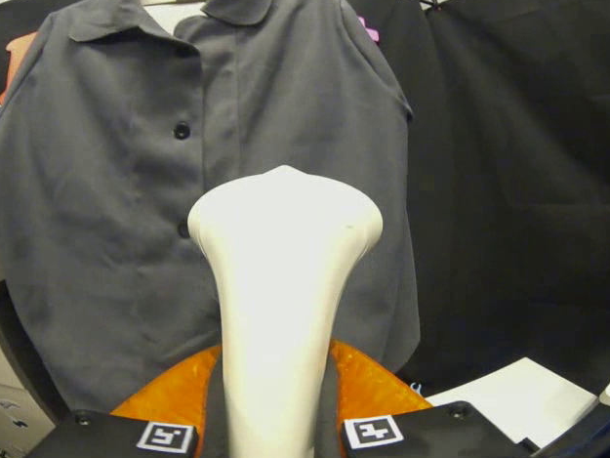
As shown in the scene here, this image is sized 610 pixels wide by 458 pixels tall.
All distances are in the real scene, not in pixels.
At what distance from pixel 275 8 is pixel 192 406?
0.401 m

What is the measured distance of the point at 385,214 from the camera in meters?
0.296

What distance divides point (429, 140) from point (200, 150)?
101.2 centimetres

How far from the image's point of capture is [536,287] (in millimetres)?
875

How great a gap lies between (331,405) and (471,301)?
1230 mm

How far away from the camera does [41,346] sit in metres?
0.221

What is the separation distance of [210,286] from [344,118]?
22.2 cm

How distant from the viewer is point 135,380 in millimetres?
241

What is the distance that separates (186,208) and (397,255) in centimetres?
20.4

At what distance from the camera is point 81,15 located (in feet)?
0.720

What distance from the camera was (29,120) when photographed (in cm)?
21.3

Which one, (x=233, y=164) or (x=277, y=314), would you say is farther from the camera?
(x=233, y=164)

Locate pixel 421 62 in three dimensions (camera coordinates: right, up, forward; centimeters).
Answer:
(47.2, 72.5, 102.5)

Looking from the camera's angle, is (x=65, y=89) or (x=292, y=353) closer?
(x=292, y=353)

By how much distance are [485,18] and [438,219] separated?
96.0 cm

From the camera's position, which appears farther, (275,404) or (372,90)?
(372,90)

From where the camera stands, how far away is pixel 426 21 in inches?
40.33

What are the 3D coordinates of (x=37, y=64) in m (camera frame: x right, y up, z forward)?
(-0.285, 0.202, 0.208)

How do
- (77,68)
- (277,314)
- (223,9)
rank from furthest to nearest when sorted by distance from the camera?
(223,9), (77,68), (277,314)

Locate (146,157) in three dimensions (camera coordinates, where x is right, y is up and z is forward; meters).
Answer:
(-0.140, 0.072, 0.254)

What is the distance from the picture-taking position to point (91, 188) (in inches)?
9.53

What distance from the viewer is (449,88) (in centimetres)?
108.1

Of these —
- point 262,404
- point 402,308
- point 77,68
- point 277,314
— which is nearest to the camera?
point 262,404
